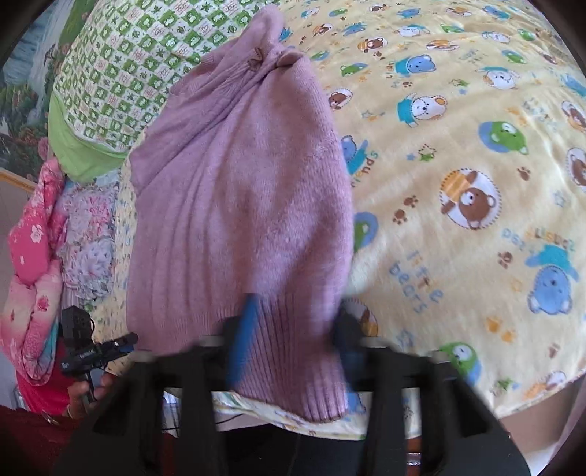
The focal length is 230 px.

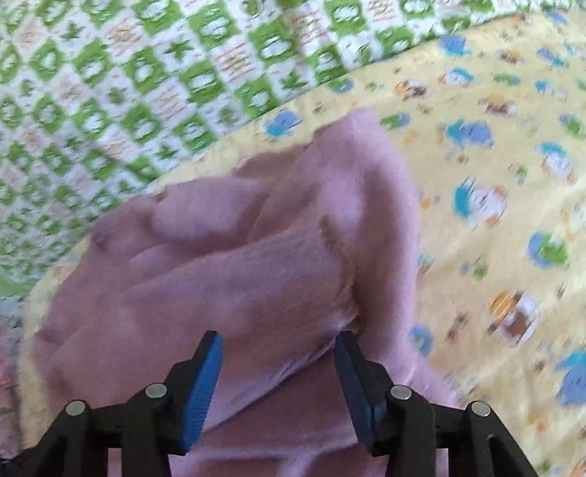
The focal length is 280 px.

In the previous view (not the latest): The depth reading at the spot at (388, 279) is 10.0 centimetres.
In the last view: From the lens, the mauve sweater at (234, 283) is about 15.5 centimetres away.
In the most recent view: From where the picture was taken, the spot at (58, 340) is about 25.0 centimetres away.
